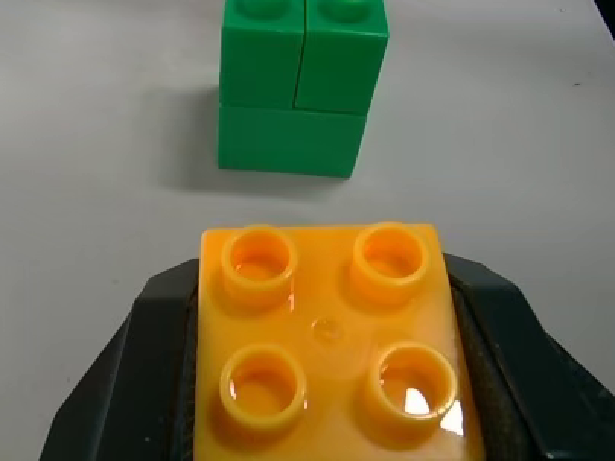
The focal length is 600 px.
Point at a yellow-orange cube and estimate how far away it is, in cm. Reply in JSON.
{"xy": [338, 420], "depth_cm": 6.7}
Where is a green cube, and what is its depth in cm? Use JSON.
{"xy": [344, 44], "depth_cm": 10.8}
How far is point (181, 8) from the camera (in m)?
0.167
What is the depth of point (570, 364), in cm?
6.7
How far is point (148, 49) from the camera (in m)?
0.155
